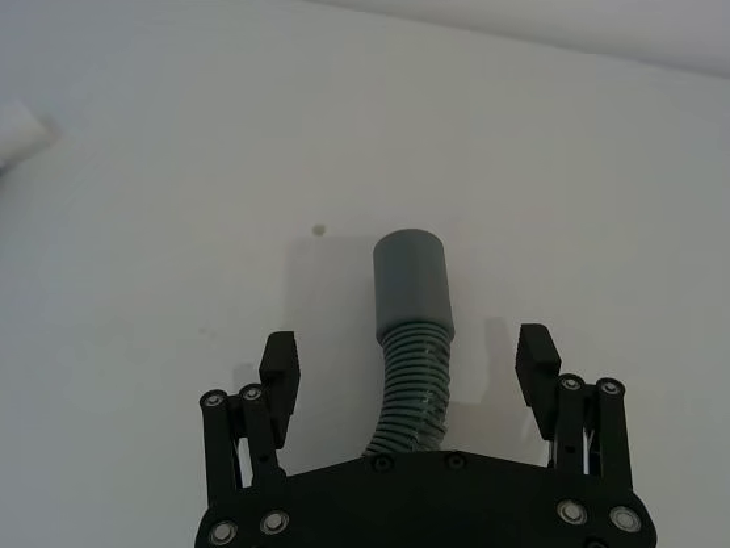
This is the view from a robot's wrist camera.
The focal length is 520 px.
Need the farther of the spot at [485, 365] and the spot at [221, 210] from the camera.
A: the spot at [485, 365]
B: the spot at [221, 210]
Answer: B
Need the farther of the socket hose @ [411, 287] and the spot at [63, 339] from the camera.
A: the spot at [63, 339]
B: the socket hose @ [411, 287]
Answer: A
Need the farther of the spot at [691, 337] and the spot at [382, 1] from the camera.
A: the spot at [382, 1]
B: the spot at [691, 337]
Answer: A
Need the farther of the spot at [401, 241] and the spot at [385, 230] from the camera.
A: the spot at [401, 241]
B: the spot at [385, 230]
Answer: B
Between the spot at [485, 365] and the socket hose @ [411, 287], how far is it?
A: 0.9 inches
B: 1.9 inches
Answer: B
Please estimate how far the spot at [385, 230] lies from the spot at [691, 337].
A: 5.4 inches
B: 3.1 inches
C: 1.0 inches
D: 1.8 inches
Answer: A
